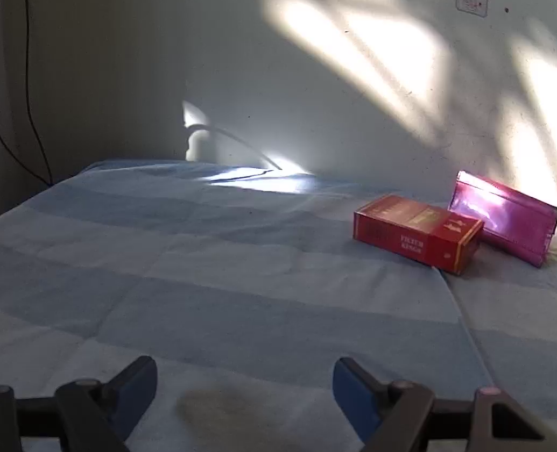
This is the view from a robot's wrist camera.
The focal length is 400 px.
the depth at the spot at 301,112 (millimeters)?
Roughly 416 millimeters
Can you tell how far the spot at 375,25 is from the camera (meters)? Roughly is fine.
Roughly 0.36 meters
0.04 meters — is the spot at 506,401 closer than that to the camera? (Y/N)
N
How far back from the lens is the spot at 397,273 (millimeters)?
Roughly 256 millimeters
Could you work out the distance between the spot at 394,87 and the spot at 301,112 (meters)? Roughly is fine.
Roughly 0.10 meters
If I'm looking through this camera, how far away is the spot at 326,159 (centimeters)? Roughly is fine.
Roughly 43 centimeters
